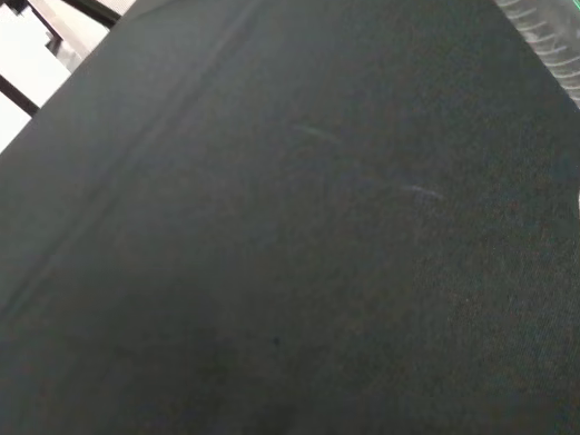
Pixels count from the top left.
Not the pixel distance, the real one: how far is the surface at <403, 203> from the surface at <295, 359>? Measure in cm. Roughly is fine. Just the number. 8
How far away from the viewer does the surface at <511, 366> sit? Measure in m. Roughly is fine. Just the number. 0.20
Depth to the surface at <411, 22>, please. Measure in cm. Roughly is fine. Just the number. 37
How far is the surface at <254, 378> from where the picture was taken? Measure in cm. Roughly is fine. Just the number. 25
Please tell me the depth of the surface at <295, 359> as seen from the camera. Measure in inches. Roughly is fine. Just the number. 10
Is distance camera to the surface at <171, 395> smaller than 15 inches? Yes.
